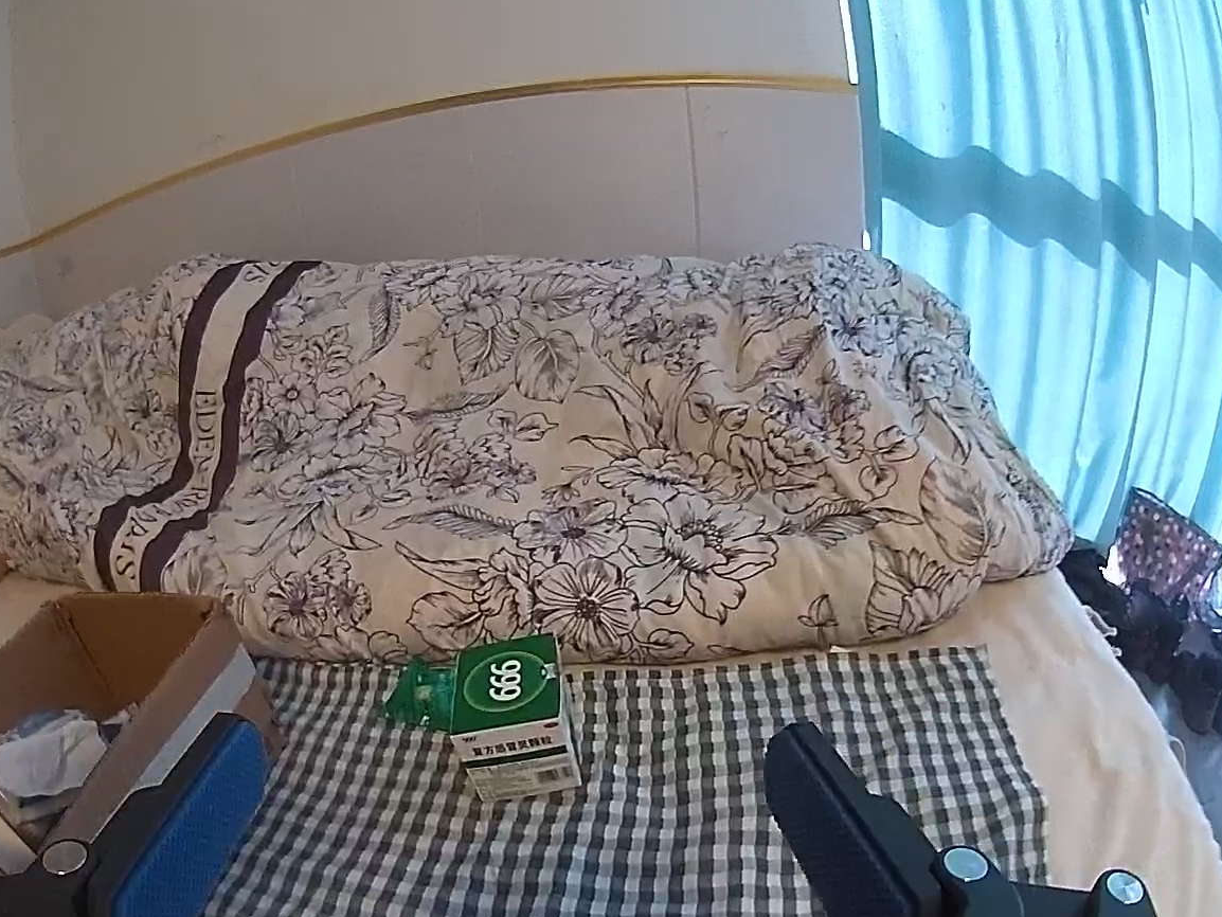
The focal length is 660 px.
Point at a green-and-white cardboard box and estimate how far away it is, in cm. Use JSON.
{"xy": [508, 729], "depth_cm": 41.7}
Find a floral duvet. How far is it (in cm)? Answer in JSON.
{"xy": [621, 456], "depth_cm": 66.2}
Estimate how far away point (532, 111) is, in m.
1.04
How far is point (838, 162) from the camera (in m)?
0.97
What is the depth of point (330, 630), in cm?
58.8
